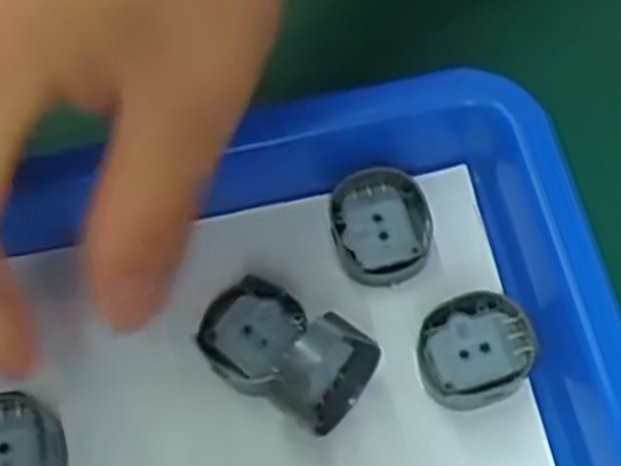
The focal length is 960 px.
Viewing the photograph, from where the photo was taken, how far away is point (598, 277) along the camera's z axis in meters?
0.247

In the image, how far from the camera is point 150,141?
0.192 metres

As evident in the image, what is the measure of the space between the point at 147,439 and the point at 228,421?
1.9 centimetres

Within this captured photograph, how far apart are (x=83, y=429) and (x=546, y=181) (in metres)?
0.130

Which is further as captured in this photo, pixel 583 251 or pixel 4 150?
pixel 583 251

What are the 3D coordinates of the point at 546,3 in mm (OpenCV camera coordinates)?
(76, -74, 304)

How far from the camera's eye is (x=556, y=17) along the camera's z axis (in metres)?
0.307

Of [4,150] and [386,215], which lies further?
[386,215]

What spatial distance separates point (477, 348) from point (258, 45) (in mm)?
91

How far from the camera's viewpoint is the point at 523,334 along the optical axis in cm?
23.2

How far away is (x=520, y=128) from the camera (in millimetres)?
244

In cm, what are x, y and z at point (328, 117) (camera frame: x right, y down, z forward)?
(0.5, -2.9, 24.5)

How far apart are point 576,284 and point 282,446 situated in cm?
8.6

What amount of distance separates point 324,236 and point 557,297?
6.3cm

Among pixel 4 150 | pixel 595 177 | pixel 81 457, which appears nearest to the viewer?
pixel 4 150

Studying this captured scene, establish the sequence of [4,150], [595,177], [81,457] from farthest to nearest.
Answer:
[595,177], [81,457], [4,150]

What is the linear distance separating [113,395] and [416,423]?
7.4cm

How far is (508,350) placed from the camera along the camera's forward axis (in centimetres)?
23.2

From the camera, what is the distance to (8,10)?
0.168 m

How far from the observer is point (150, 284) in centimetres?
20.8

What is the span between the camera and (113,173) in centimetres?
19.3

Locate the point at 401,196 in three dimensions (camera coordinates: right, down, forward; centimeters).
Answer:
(2.4, -0.9, 25.1)

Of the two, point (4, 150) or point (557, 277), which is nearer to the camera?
point (4, 150)
